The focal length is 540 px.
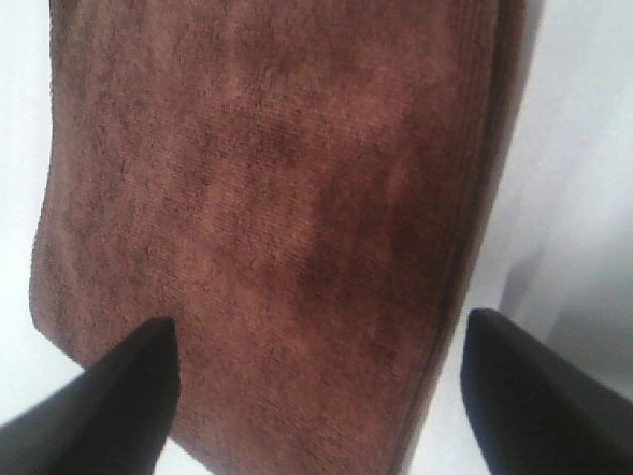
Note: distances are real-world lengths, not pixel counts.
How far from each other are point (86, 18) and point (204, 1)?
0.203 ft

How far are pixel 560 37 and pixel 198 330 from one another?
0.443ft

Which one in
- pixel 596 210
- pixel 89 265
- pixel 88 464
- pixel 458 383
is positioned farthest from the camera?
pixel 89 265

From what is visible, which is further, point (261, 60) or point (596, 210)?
point (261, 60)

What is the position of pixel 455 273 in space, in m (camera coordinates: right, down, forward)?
(0.032, 0.008, 0.125)

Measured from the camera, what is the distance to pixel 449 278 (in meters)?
0.13

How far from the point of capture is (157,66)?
175mm

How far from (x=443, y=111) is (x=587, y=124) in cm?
2.9

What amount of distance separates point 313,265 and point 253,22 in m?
0.07

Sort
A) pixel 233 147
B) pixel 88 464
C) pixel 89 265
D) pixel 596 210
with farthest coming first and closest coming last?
pixel 89 265 > pixel 233 147 > pixel 596 210 > pixel 88 464

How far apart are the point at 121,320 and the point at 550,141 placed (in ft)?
0.53

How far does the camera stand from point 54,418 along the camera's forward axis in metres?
0.08

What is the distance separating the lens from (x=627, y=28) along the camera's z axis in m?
0.10

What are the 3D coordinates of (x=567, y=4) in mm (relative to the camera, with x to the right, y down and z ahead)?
(49, -45, 103)

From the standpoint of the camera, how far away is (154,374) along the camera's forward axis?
4.12 inches

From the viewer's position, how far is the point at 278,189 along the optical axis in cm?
15.1

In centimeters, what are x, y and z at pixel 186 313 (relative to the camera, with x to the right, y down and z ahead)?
(-4.4, 2.5, 18.3)

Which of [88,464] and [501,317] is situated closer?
[88,464]

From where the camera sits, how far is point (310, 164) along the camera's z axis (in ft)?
0.47

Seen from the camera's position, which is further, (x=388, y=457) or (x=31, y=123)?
(x=31, y=123)

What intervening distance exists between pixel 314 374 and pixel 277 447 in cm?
3.0

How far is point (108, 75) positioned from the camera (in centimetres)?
19.1

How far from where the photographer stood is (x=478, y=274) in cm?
12.2
